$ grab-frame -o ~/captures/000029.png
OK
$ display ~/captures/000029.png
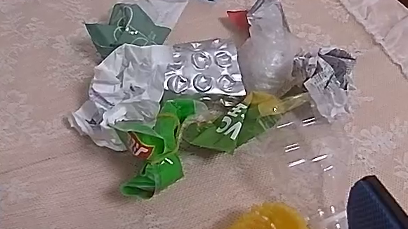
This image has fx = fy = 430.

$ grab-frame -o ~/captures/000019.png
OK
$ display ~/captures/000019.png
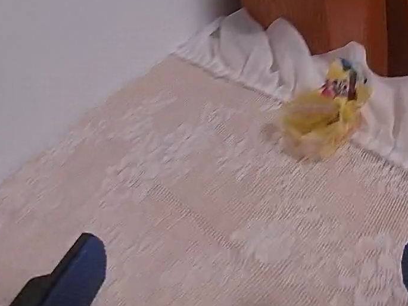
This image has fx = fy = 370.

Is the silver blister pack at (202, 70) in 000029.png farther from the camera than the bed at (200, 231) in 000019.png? Yes
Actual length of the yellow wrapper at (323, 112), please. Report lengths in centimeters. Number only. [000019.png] 7.3
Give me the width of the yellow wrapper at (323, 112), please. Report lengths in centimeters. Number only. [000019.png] 4.1
